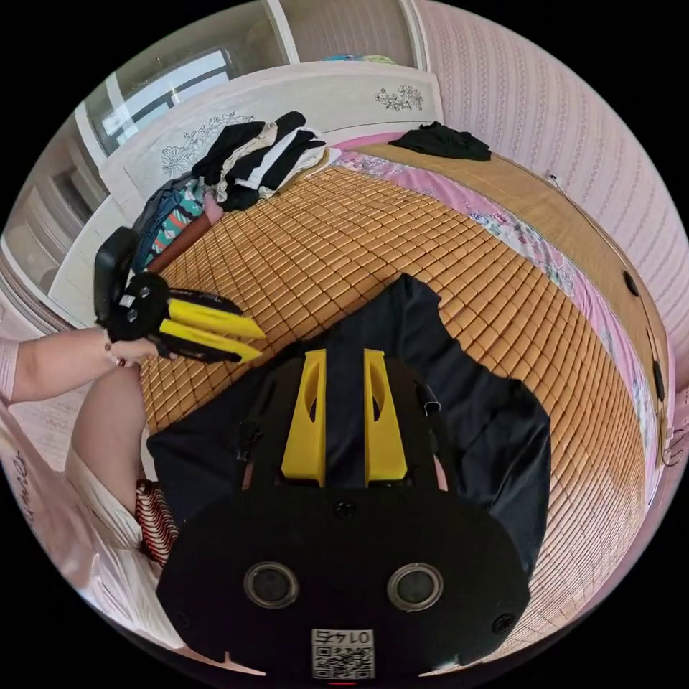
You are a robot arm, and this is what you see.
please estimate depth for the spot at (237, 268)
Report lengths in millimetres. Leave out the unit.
369
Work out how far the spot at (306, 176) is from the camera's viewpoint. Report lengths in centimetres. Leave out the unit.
52.7
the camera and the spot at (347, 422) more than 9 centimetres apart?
yep
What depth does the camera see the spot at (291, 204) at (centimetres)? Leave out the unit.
45.7
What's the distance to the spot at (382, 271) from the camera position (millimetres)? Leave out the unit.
304
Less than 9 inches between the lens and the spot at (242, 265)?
nope
